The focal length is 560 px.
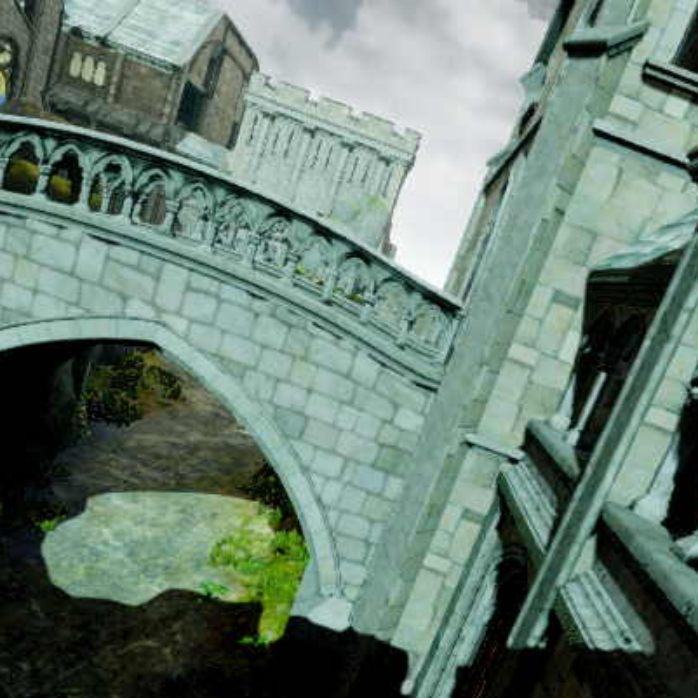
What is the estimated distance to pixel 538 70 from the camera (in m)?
14.4

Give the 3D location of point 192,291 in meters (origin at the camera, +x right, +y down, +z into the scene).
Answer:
(-2.40, -0.86, 8.96)

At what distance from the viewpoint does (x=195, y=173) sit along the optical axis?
8909 millimetres

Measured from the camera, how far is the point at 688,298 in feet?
15.3

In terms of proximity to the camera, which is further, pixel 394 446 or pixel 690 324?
pixel 394 446

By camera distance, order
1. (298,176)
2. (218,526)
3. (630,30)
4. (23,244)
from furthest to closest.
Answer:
(298,176) → (218,526) → (23,244) → (630,30)

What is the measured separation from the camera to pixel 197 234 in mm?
12145

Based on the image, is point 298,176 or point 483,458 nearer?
point 483,458

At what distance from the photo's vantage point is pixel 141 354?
79.2 feet

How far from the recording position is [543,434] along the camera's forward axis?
735 cm

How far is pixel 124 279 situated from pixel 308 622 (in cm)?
620

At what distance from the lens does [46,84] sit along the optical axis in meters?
37.8

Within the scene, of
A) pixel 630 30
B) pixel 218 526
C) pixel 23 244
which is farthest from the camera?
pixel 218 526

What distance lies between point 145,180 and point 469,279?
6.32 m

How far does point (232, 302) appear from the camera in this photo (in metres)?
8.91

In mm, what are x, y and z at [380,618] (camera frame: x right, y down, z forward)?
(509, 4278, 8499)

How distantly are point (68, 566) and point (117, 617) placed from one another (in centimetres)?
169

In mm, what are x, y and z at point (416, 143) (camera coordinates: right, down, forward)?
(5535, -16110, 45160)

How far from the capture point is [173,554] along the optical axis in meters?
12.7

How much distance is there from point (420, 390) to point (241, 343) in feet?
9.61

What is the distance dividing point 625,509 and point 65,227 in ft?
28.5

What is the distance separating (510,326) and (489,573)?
3736 mm

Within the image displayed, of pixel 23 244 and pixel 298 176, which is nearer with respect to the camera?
pixel 23 244
